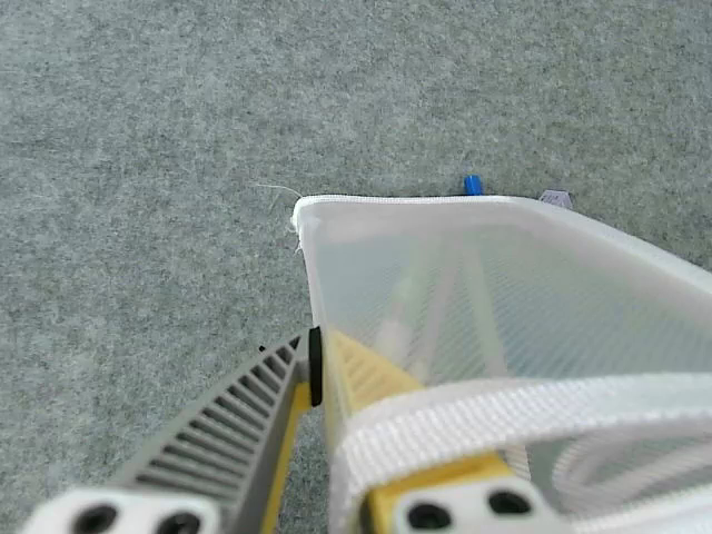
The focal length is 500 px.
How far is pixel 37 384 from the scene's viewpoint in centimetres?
25.5

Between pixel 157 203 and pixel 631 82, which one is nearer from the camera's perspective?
pixel 157 203

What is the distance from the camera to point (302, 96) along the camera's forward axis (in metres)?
0.318

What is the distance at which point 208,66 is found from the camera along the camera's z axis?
0.310 meters

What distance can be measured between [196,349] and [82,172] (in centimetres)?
11.6

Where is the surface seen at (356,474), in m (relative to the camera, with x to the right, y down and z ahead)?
(0.002, 0.029, 0.069)

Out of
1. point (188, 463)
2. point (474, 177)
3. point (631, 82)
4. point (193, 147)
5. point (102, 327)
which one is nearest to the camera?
point (188, 463)

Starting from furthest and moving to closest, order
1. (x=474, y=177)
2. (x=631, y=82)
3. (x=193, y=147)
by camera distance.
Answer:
(x=631, y=82) → (x=474, y=177) → (x=193, y=147)

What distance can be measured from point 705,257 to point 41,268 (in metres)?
0.417

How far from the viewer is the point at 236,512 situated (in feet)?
0.209

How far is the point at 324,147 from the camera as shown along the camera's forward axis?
31.3cm

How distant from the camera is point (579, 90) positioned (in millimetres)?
361

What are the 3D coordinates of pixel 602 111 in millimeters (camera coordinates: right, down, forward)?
(184, -106, 361)

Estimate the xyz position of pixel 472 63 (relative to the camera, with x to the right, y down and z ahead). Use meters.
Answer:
(0.088, -0.135, 0.349)

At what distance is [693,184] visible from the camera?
1.190 ft

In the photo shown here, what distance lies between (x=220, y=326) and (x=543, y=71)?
28.1 cm

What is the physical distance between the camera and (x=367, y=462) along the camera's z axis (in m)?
0.069

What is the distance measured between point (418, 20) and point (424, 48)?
0.070 feet

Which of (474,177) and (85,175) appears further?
(474,177)

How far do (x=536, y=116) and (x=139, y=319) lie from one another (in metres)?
0.285

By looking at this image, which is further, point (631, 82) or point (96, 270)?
point (631, 82)

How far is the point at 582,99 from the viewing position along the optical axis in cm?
36.0

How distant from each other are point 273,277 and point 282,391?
0.200m
